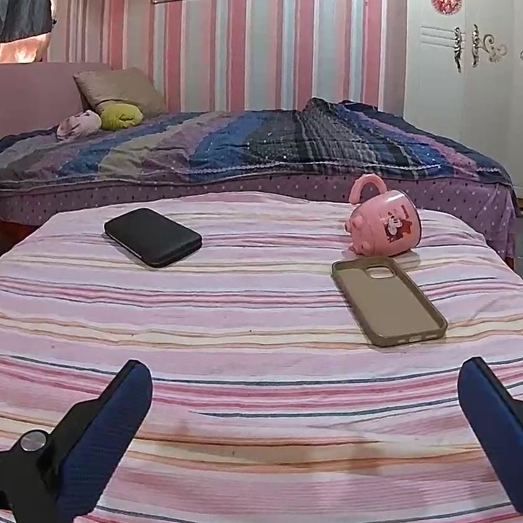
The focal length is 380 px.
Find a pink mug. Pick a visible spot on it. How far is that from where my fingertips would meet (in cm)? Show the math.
Where the fingertips would meet: pixel (301, 356), depth ~ 13.1 cm
Pink mug: pixel (385, 224), depth ~ 43.0 cm
Forward = object depth - fingertip depth = 43.0 - 13.1 = 29.9 cm
Right of the fingertips ~ 9.7 cm
Down from the fingertips ~ -7.4 cm
Total distance = sqrt(forward**2 + right**2 + down**2) = sqrt(29.9**2 + 9.7**2 + (-7.4)**2) = 32.3 cm
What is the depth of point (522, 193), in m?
2.413
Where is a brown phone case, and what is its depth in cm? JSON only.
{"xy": [388, 306], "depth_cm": 35.8}
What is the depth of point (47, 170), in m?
1.035
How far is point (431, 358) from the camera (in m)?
0.288
